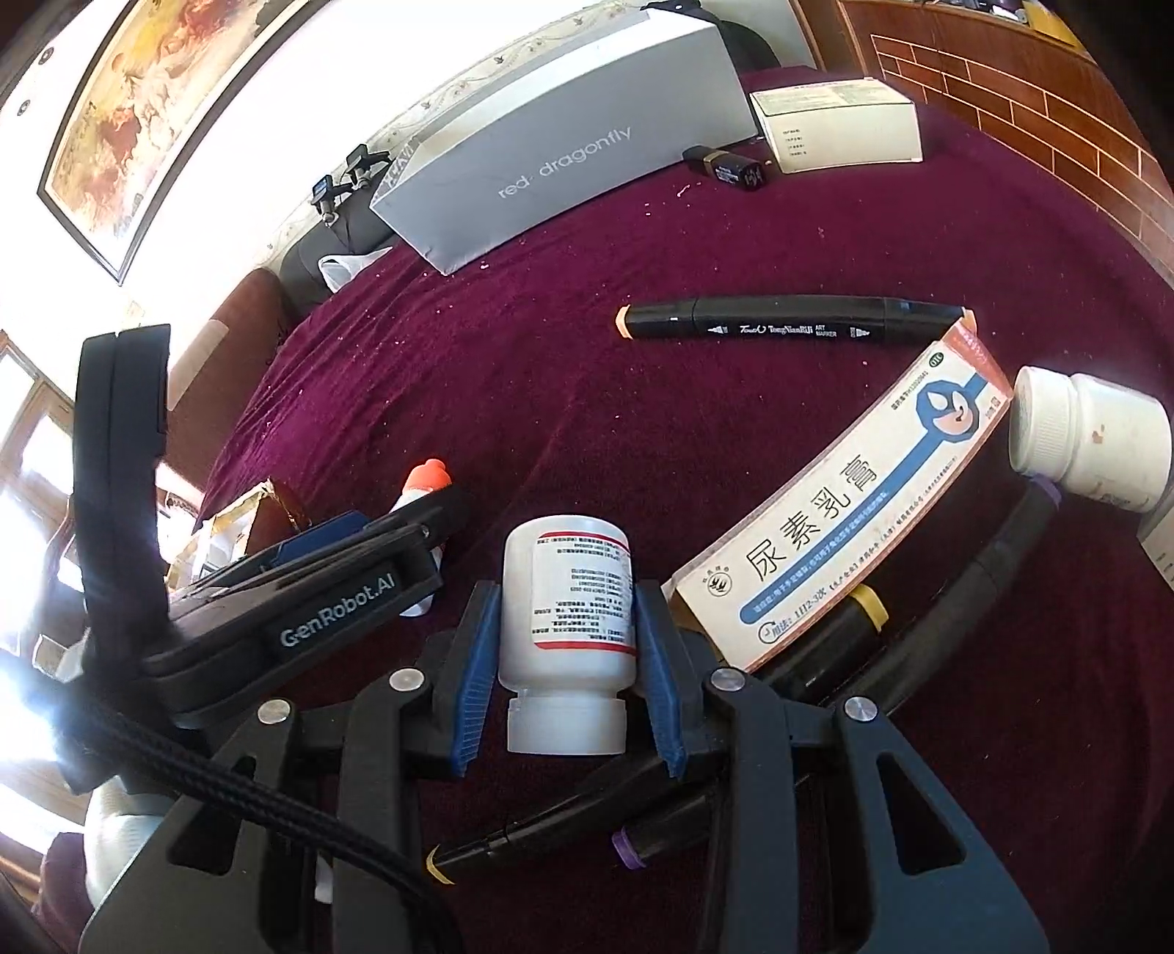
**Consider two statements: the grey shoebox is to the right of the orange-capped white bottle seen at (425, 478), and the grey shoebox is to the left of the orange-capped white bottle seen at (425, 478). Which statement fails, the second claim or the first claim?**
the second claim

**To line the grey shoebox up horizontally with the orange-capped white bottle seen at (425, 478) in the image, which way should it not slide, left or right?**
right

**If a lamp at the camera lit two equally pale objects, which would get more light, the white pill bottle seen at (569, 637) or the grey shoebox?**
the white pill bottle

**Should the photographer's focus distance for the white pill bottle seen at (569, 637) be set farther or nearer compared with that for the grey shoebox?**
nearer

